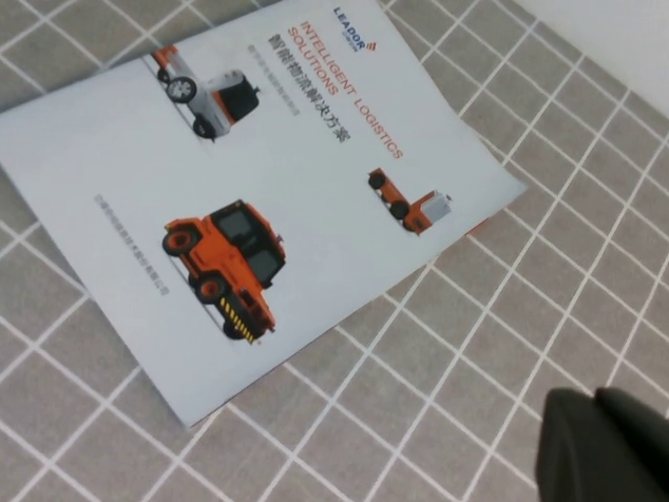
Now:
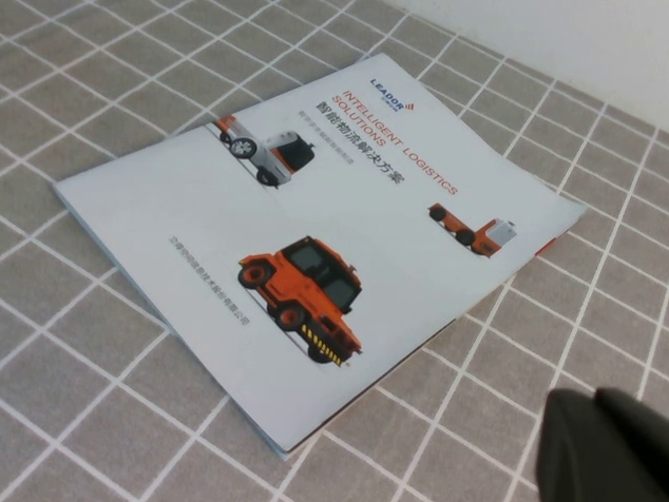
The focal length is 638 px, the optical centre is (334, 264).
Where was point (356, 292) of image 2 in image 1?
[279, 265]
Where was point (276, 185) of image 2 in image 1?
[213, 137]
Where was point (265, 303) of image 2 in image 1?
[187, 272]
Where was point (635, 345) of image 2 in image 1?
[537, 333]
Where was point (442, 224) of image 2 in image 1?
[379, 193]
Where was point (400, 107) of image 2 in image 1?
[361, 45]
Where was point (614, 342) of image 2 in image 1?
[518, 329]
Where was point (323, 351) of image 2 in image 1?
[238, 327]
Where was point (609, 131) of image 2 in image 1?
[577, 89]
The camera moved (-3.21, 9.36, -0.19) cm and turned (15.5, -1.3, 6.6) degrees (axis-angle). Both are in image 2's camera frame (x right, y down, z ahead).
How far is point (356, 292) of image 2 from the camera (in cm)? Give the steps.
In image 1: (279, 265)
Lens distortion: small
Corrected for the turn = (279, 265) rotated by (-15.5, 1.3, -6.6) degrees = (302, 447)
Parallax in y = 447 − 292 = 155 px
Pixels from centre = 447 − 264 = 183 px
Depth = (focal length × move down − pixels from centre × move ahead) ÷ parallax = (638 × 9.36 − 183 × (-0.19)) ÷ 155 = (5971.68 − (-34.77)) ÷ 155 = 6006.45 ÷ 155 = 38.8 cm
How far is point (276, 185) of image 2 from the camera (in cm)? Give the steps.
In image 1: (213, 137)
Lens distortion: small
Corrected for the turn = (213, 137) rotated by (-15.5, 1.3, -6.6) degrees = (226, 325)
Parallax in y = 325 − 185 = 140 px
Pixels from centre = 325 − 264 = 61 px
Depth = (focal length × move down − pixels from centre × move ahead) ÷ parallax = (638 × 9.36 − 61 × (-0.19)) ÷ 140 = (5971.68 − (-11.59)) ÷ 140 = 5983.27 ÷ 140 = 42.7 cm
